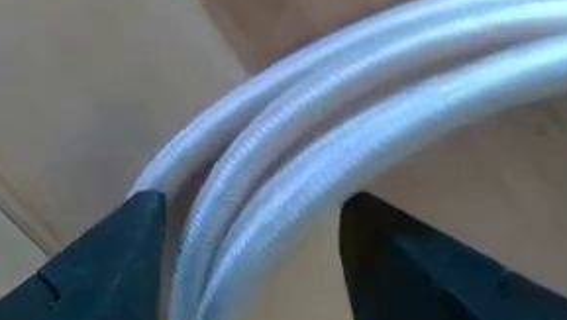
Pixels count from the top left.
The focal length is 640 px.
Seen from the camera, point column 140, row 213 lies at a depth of 9.2 centimetres.
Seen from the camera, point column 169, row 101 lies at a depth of 8.8 centimetres.
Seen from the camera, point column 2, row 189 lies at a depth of 9.3 centimetres.
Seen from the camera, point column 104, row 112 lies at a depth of 8.8 centimetres.
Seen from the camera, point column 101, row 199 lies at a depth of 9.7 centimetres.
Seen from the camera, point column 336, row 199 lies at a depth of 9.1 centimetres.
